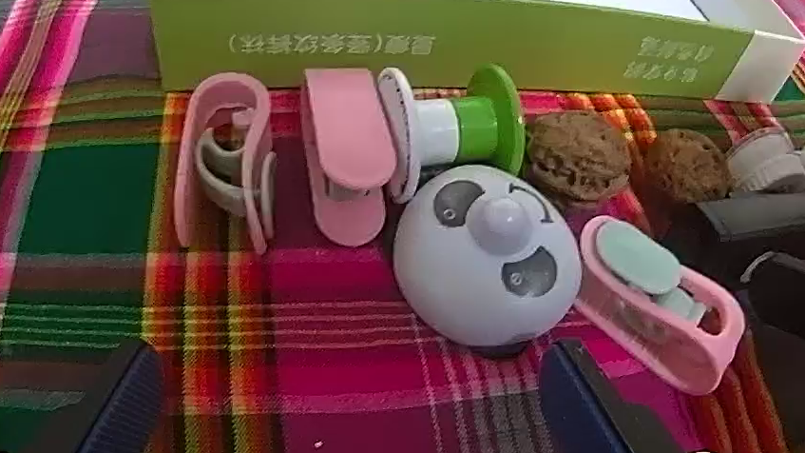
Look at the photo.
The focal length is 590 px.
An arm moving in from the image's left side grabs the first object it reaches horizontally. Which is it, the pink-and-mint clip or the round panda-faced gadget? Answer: The round panda-faced gadget.
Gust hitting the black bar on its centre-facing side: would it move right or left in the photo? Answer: Right.
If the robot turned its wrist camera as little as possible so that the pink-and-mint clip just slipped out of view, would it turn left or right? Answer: Left.
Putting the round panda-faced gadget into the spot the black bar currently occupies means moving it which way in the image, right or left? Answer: Right.
